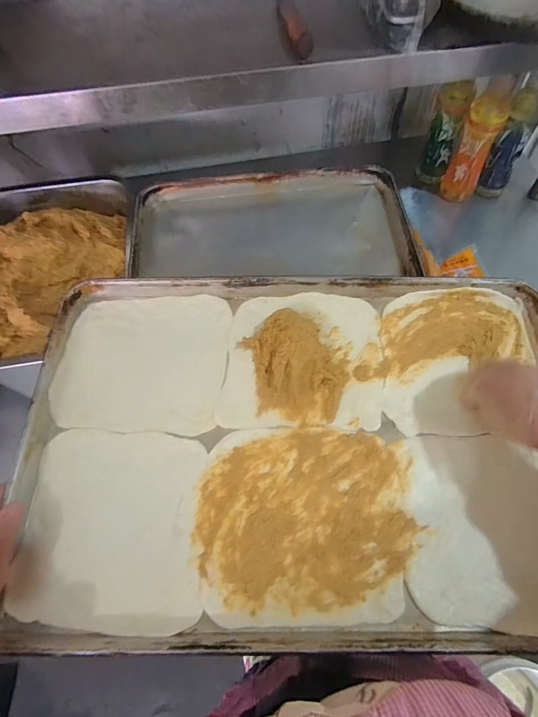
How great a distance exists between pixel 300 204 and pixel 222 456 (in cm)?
42.5

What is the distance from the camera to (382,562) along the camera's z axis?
0.348 m

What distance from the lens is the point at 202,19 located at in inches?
24.77

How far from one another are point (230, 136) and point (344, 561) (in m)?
0.914

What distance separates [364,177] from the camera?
0.641 metres

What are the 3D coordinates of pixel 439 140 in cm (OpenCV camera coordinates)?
(35.4, -43.7, 78.8)

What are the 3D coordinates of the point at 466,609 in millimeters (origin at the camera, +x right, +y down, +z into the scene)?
(188, 238, 322)

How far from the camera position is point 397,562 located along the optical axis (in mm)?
347

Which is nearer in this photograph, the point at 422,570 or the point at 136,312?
the point at 422,570

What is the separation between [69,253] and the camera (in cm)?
64.6

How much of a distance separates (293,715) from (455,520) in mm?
229

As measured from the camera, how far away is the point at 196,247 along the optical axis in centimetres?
61.6

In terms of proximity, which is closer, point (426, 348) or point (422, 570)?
point (422, 570)

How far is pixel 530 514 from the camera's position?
1.189 feet

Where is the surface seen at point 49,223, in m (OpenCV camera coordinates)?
(-0.344, -0.209, 0.668)

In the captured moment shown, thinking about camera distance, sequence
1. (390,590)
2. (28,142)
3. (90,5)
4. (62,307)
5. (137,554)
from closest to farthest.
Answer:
1. (390,590)
2. (137,554)
3. (62,307)
4. (90,5)
5. (28,142)

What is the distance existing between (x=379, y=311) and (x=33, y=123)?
538 mm

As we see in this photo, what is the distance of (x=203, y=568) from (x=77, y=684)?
1144mm

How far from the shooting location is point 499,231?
829 millimetres

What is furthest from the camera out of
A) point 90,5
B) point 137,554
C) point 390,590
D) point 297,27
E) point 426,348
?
point 90,5

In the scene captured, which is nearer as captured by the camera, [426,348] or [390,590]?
[390,590]

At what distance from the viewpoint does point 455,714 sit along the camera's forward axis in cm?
20.8

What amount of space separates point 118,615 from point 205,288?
375 millimetres
